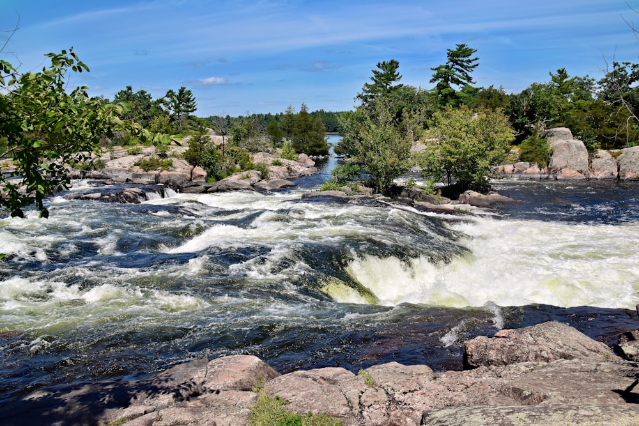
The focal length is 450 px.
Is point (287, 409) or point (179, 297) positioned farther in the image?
point (179, 297)

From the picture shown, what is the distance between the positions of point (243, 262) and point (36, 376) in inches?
283

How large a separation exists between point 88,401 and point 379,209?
19050mm

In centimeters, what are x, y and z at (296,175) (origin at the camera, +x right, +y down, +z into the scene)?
(-257, -415, 4981)

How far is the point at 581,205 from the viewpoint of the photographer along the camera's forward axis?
28.5m

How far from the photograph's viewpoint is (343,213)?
22.5 meters

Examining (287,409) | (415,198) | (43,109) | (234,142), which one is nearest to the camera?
(43,109)

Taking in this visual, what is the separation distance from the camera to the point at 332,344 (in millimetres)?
9000

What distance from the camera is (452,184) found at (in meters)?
34.3

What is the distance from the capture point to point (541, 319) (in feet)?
35.4

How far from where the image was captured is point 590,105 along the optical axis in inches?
2261

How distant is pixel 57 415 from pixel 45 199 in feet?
81.8

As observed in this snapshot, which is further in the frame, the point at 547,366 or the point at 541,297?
the point at 541,297

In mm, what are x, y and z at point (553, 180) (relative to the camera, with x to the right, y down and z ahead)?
(21725, -3023, 41969)

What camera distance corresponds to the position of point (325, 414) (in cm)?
571

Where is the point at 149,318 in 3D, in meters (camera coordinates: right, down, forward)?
(-3.77, 2.34, 10.02)

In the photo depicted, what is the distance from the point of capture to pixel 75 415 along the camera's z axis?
5.59 m

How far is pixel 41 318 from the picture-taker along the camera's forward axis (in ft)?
32.7

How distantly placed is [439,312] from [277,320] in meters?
3.91

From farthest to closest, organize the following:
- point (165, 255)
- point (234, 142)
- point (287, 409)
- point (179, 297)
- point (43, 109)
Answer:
point (234, 142) → point (165, 255) → point (179, 297) → point (287, 409) → point (43, 109)

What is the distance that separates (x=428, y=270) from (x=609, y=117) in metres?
47.0

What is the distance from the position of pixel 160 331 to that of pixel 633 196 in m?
33.7

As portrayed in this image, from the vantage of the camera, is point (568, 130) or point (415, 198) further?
point (568, 130)
